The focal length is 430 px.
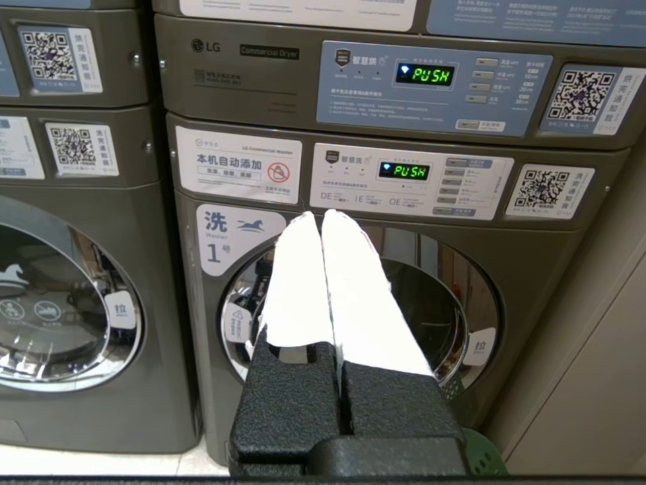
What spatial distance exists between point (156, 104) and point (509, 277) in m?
0.655

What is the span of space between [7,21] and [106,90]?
0.471 ft

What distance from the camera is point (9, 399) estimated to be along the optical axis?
3.340 feet

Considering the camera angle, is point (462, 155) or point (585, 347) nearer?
point (462, 155)

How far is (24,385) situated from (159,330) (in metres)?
0.386

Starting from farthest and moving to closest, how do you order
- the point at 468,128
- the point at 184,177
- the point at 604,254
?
the point at 604,254
the point at 184,177
the point at 468,128

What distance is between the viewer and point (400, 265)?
76.2 cm

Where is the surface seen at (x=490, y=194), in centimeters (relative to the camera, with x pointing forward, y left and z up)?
(67.4, -24.8, 7.2)

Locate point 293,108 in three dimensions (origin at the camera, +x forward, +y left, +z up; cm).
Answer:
(59.7, 4.1, 18.3)

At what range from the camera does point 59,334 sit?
90.5 centimetres

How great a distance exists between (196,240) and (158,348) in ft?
1.146

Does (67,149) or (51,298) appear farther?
(51,298)

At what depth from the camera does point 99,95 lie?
61.3 cm

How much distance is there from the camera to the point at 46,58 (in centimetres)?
57.5

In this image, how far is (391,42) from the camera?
1.787 feet

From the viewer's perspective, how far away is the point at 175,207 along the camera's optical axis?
785mm

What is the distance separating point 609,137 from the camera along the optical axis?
0.635 metres

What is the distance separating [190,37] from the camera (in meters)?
0.552

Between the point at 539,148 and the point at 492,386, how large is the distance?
56.5 centimetres

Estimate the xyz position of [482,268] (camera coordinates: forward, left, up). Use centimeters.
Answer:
(76.8, -26.7, -4.4)

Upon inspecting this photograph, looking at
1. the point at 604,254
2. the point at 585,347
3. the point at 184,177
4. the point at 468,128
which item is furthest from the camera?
the point at 585,347

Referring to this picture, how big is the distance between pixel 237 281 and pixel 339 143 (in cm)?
32.5

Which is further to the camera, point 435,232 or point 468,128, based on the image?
point 435,232
